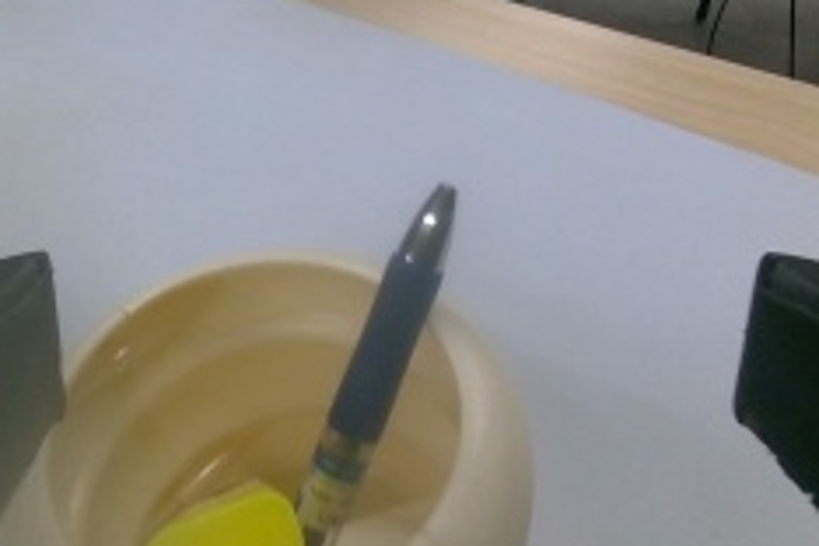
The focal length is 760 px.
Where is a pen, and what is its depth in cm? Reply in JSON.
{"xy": [362, 404], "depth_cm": 15.0}
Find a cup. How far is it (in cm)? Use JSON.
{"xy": [208, 372], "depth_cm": 18.6}
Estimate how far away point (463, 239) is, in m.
0.308
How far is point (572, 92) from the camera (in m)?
0.374
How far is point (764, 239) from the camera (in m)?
0.291
